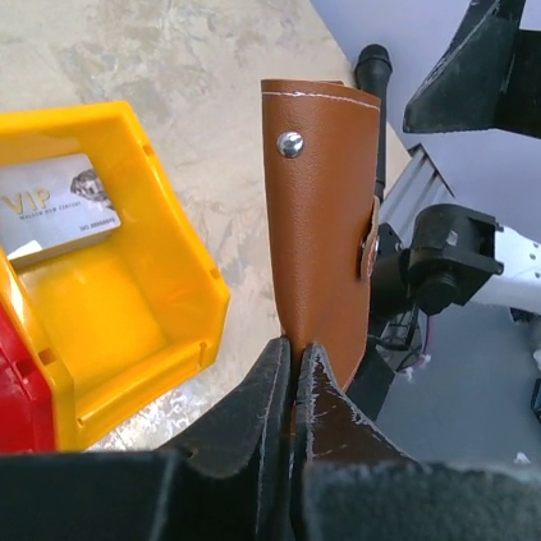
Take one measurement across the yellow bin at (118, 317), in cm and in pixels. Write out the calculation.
Real size ~ 17.8 cm
Edges: (18, 112), (156, 395)
Size in the image = sqrt((156 - 18)**2 + (395 - 112)**2) = 315 px
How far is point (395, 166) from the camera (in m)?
0.679
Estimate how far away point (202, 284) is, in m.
0.320
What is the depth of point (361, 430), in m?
0.082
